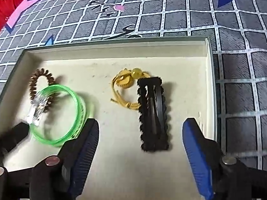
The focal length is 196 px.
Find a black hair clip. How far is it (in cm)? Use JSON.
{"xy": [153, 113], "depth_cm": 19.9}
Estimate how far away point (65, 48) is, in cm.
26.8
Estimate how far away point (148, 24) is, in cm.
29.1
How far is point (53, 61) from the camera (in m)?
0.294
